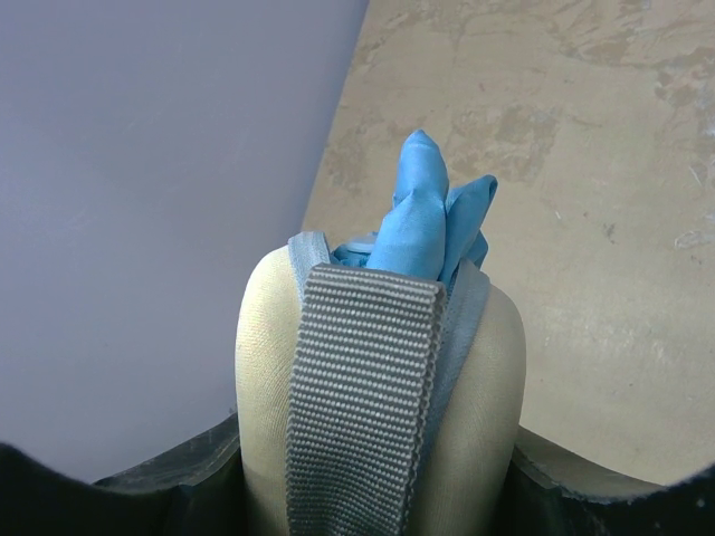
The distance between the camera and the grey webbing strap at (360,391) comes out to 7.9 cm.
From the look of it, point (609,414) is 37.8 cm from the camera.
The distance between the camera and point (327,278) comes out to 8.4 cm.
The camera depth at point (62,45) is 56.7 cm.
The distance from the camera to point (221,298) is 74.9 cm.
A straight line from point (378,22) to the grey webbing strap at (360,391) would be 76.6 cm long.
Point (130,123) sits 62.6 cm from the camera.
Measured from the camera, point (334,356) is 8.1 cm away.
